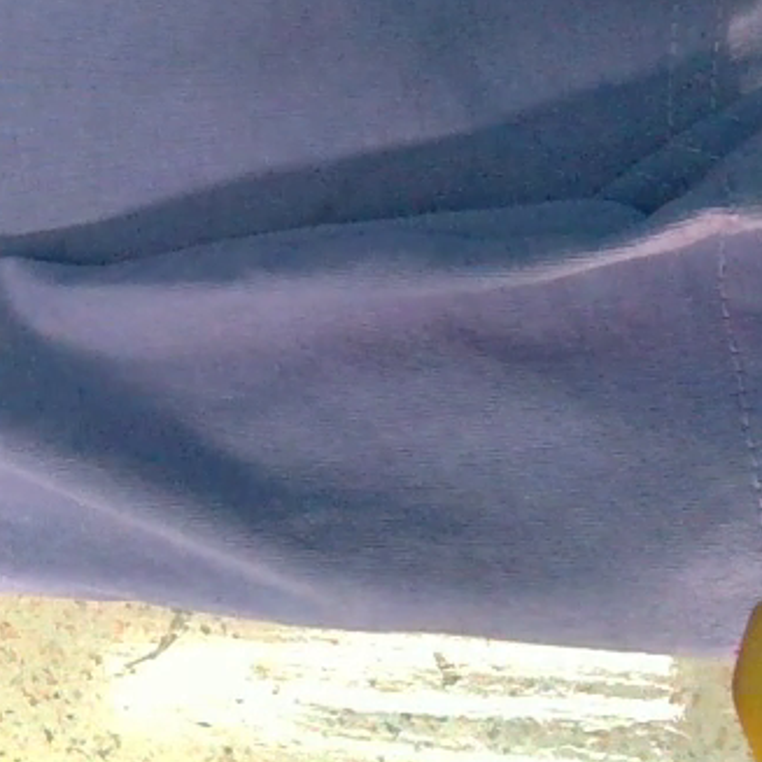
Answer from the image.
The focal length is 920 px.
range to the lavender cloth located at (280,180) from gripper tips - 0.103 metres
